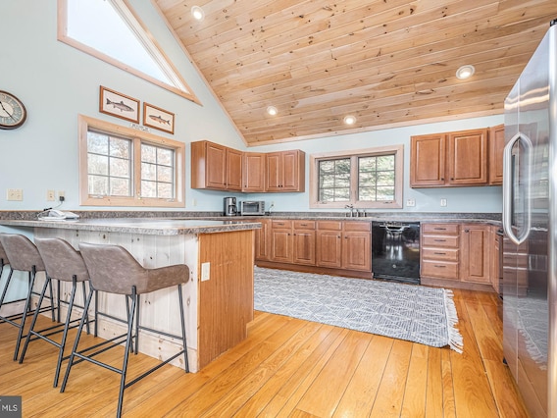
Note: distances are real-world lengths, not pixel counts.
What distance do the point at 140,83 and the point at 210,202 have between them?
2160mm

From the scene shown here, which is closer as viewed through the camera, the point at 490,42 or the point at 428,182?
the point at 490,42

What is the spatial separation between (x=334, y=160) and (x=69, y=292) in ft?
14.3

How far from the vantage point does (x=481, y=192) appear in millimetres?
4170

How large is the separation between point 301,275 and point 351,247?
866mm

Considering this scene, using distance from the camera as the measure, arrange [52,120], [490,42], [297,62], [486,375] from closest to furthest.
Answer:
1. [486,375]
2. [52,120]
3. [490,42]
4. [297,62]

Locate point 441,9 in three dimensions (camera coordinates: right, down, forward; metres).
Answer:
(1.78, -2.19, 3.19)

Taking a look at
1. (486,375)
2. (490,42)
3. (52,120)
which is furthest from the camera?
(490,42)

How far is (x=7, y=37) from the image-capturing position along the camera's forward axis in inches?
100

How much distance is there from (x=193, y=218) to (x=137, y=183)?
3.48 feet

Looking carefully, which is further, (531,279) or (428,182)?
(428,182)

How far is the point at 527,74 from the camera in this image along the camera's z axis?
4.74ft

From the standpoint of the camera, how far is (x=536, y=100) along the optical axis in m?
1.28

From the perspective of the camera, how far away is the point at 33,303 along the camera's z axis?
2.74m

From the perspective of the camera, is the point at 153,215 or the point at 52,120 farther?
the point at 153,215

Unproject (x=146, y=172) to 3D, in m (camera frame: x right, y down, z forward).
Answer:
(-1.90, -0.53, 4.01)

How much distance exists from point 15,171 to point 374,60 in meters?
4.31

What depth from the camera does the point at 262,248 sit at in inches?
198

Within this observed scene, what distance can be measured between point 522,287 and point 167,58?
15.5ft

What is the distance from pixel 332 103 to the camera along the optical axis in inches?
184

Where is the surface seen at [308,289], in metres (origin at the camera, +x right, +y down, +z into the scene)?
(0.37, 1.01, 3.58)

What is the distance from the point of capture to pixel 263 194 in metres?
5.85

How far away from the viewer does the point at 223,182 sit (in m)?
4.95
